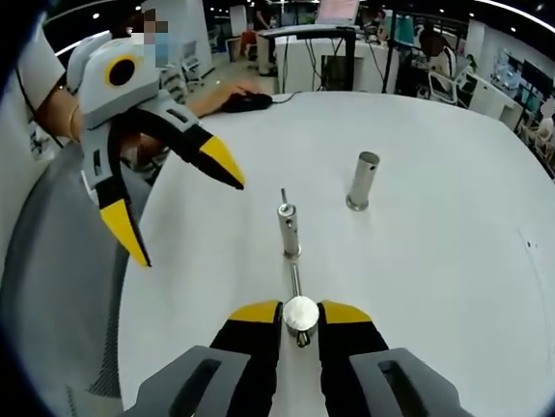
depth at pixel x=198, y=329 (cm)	14.9
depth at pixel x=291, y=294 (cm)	16.4
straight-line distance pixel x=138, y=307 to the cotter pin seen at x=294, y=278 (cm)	17.1
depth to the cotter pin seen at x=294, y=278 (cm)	17.0
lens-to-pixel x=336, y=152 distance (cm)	27.7
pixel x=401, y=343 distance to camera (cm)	12.0
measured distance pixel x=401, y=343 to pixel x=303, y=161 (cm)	24.0
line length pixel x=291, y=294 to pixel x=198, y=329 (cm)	9.1
